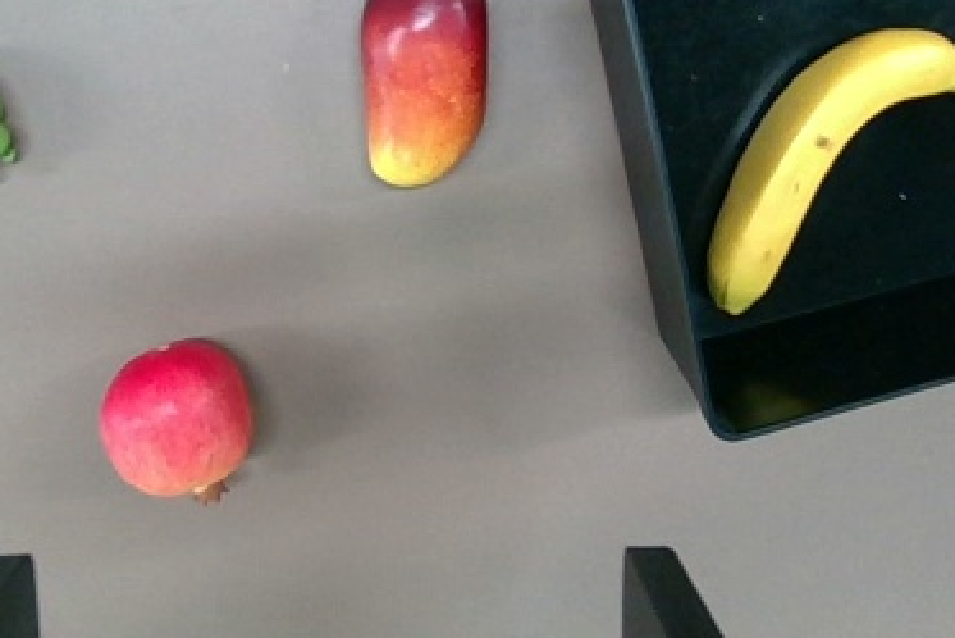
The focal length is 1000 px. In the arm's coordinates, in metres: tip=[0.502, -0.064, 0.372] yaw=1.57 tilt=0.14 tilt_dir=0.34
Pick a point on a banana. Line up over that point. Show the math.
Banana: at (815, 157)
Going straight down, the gripper lands at: (346, 161)
Error right in the image ≈ 0.238 m
Error up in the image ≈ 0.002 m
Image right, in the arm's axes = (cos(yaw), sin(yaw)) = (cos(1.57), sin(1.57)) = (0.001, 1.000)
Image up, in the arm's axes = (-sin(yaw), cos(yaw)) = (-1.000, 0.001)
Move = error right × image right + error up × image up = 0.238 × (0.001, 1.000) + 0.002 × (-1.000, 0.001) = (-0.002, 0.238) m
New position = tip + move = (0.502, -0.064) + (-0.002, 0.238) = (0.500, 0.174) m
Length of the move = √((-0.002)² + 0.238²) = 0.238 m
Already lined up (within 0.02 m)? 0.238 ≥ 0.02, so no
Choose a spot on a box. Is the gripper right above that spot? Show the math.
Box: at (646, 121)
Going straight down, the gripper lands at: (346, 161)
Error right in the image ≈ 0.140 m
Error up in the image ≈ 0.028 m
Image right, in the arm's axes = (cos(yaw), sin(yaw)) = (cos(1.57), sin(1.57)) = (0.001, 1.000)
Image up, in the arm's axes = (-sin(yaw), cos(yaw)) = (-1.000, 0.001)
Move = error right × image right + error up × image up = 0.140 × (0.001, 1.000) + 0.028 × (-1.000, 0.001) = (-0.028, 0.140) m
New position = tip + move = (0.502, -0.064) + (-0.028, 0.140) = (0.474, 0.076) m
Length of the move = √((-0.028)² + 0.140²) = 0.143 m
Lined up (within 0.02 m)? 0.143 ≥ 0.02, so no
